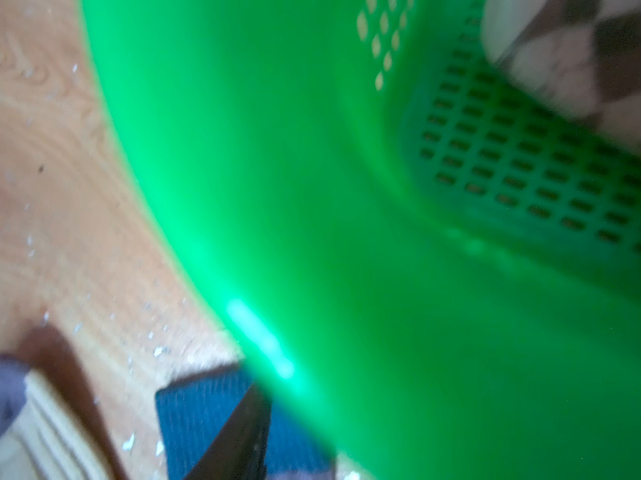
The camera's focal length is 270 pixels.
> Order the surface at (x=281, y=430) and the surface at (x=36, y=393) by distance to the camera: which is closest?
the surface at (x=281, y=430)
> By what amount is the surface at (x=84, y=78) deeper than the surface at (x=573, y=180), in cm?
6 centimetres
> Based on this photo, what's the distance between the surface at (x=57, y=74) and the surface at (x=84, y=78), in cm?
2 centimetres
> the camera and the surface at (x=57, y=74) more than 7.1 centimetres apart? Reply YES or NO.
YES
> What's the range from the camera to the surface at (x=49, y=234), in cm?
16 centimetres
> Q: distance between the surface at (x=50, y=149) and the surface at (x=281, y=430), in cm?
19 centimetres
> How far does the surface at (x=50, y=149) lie from the point of view of this shot, in cm?
16 centimetres
